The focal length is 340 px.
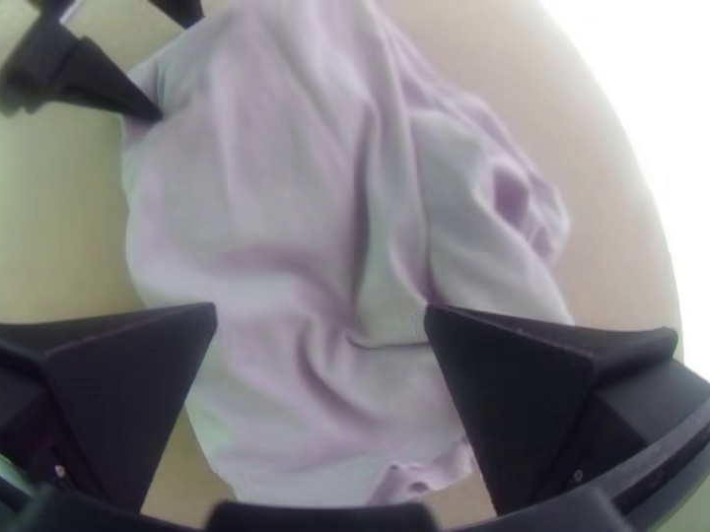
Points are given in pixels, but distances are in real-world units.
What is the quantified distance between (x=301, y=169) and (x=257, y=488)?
151 mm

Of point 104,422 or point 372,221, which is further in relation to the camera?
point 372,221

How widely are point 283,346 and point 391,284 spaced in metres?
0.052

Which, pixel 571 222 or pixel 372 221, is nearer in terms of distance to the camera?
pixel 372 221

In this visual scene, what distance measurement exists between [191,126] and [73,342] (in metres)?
0.109

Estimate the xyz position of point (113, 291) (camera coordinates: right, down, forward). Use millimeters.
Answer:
(-140, 19, 162)

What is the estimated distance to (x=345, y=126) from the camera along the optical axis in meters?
0.131

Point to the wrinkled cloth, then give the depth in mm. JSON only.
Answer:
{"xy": [272, 226], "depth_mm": 131}

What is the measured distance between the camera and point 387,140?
135 mm

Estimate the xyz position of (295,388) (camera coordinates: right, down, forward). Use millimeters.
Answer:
(-24, 53, 138)

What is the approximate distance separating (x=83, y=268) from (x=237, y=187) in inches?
5.00

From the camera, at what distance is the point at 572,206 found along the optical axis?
0.232 meters

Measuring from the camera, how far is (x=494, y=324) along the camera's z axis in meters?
0.071

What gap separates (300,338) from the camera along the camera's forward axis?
139mm

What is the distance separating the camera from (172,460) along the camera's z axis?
0.176m

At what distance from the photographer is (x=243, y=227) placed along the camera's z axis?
127 mm

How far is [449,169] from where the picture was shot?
0.435 feet

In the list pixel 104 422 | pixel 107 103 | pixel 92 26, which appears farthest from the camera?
pixel 92 26
